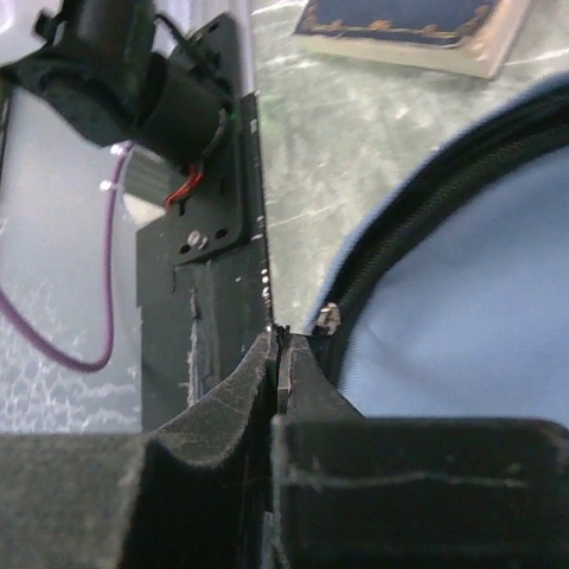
<question>gripper has to go right for the bag seen at (563, 285)?
A) Yes B) No</question>
<answer>A) Yes</answer>
<question>Are you pointing at the book seen at (438, 34) closely enough that the miss is under 3 cm?
A) No B) Yes</question>
<answer>A) No</answer>
<question>How far must the end effector move forward until its tips are level with the book seen at (438, 34)?
A) 19 cm B) 10 cm C) 35 cm D) 5 cm</question>
<answer>A) 19 cm</answer>
